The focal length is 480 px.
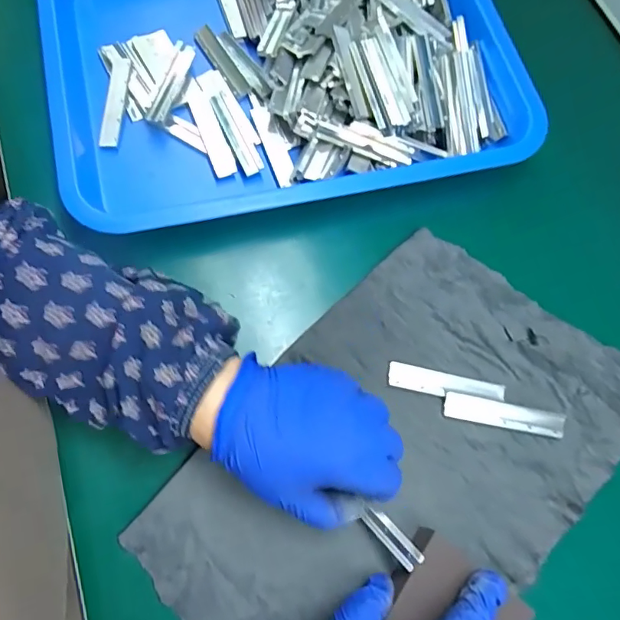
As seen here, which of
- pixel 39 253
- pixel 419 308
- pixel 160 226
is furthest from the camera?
pixel 419 308

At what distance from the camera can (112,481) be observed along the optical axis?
0.983 ft

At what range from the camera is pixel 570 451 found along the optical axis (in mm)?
362

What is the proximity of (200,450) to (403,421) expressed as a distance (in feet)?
0.470

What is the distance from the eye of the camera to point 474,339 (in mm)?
377

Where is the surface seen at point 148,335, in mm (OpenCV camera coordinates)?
(-92, 14, 257)

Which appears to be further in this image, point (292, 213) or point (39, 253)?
point (292, 213)

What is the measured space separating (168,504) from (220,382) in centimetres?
10.3

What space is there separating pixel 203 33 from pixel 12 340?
32.6 centimetres

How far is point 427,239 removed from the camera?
0.389 metres

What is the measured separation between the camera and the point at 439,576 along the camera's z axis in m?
0.298

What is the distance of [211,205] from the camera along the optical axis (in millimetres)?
339

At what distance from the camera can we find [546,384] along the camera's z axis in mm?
371

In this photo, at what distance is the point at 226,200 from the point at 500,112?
0.251 metres

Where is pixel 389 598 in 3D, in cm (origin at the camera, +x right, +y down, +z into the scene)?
(4.4, 16.7, 28.9)

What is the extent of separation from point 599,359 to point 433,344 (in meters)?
0.123

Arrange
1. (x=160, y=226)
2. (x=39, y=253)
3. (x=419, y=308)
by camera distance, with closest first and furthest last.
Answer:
(x=39, y=253)
(x=160, y=226)
(x=419, y=308)

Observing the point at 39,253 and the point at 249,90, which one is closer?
the point at 39,253

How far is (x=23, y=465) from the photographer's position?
244mm

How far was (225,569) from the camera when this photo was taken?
0.976ft

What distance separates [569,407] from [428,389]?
0.100 meters

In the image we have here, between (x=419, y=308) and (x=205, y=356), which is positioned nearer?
(x=205, y=356)

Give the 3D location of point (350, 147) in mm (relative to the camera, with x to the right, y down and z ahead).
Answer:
(31, -132, 393)
